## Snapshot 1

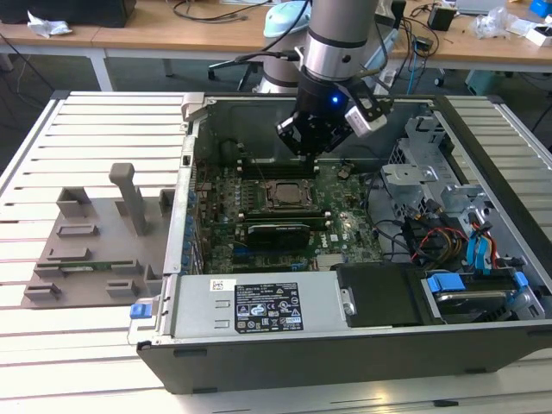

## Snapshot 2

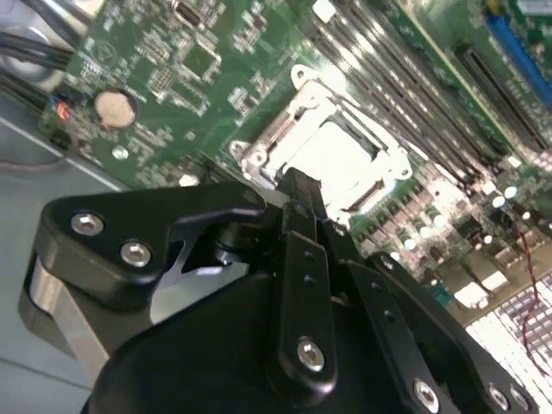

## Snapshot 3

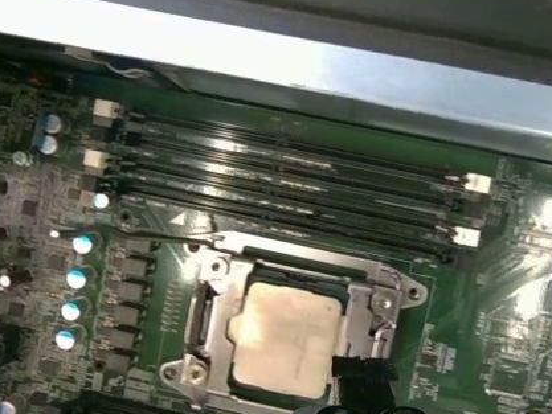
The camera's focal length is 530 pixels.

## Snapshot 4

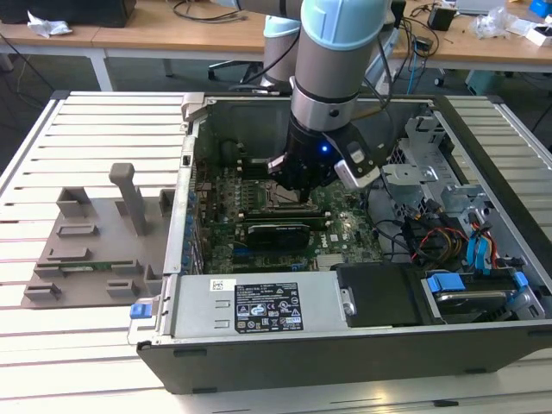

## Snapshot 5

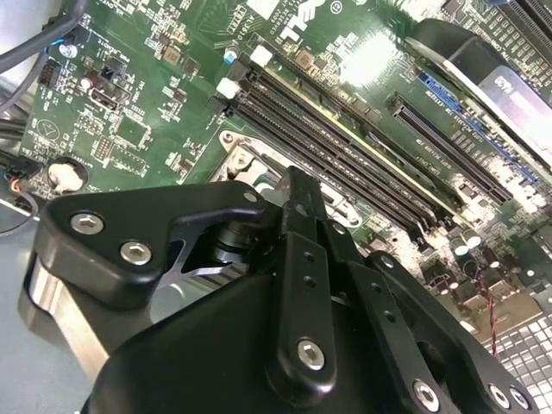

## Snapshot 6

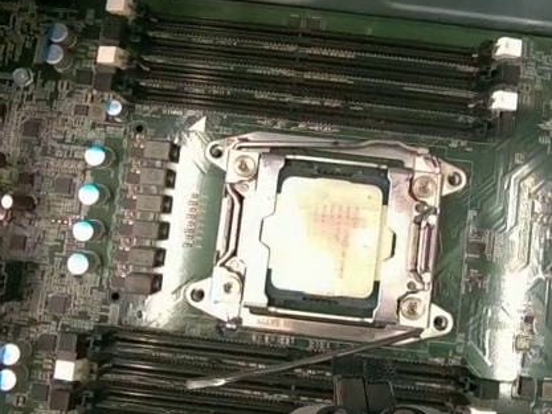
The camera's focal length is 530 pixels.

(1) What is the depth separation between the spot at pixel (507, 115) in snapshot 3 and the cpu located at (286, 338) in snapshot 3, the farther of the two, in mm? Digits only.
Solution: 154
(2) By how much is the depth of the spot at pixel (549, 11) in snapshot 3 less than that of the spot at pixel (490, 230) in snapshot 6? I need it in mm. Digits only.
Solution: 140
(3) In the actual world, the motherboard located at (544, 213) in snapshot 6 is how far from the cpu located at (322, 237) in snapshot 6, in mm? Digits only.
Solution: 90
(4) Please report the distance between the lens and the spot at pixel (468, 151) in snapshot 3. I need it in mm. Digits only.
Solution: 206
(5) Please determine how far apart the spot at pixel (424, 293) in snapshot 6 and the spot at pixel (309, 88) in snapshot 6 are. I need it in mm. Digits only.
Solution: 92
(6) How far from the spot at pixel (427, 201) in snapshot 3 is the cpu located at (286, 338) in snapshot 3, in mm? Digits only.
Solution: 81
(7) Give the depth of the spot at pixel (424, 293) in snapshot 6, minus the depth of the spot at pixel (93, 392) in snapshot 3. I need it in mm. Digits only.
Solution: -45
